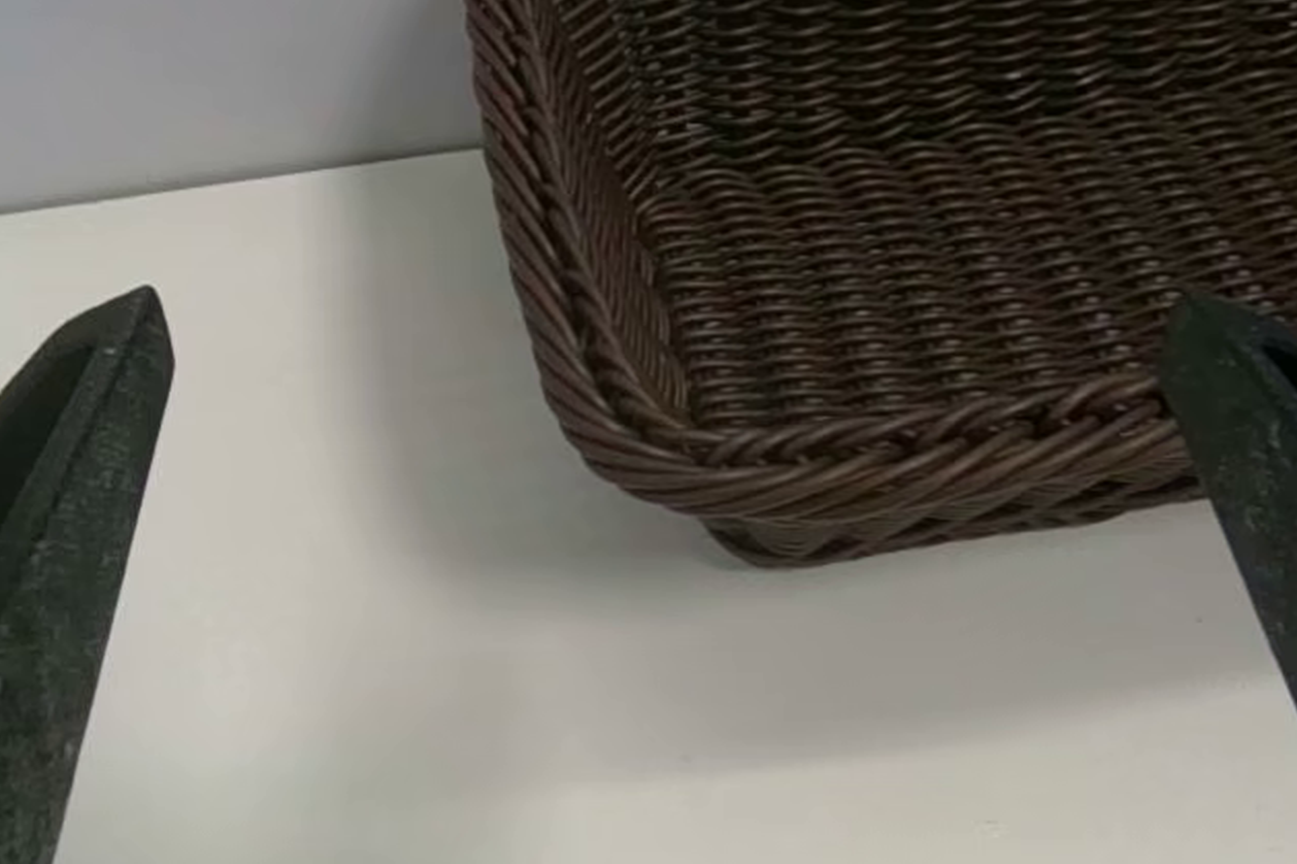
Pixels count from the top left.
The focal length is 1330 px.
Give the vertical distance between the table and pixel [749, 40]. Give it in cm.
4.8
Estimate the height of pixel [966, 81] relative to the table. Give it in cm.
2.2
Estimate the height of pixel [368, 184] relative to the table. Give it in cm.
0.0
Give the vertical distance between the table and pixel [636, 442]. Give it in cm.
9.8
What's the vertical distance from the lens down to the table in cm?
29.9
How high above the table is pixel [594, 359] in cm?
9.8
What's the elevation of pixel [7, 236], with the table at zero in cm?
0.0
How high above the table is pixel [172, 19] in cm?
6.5
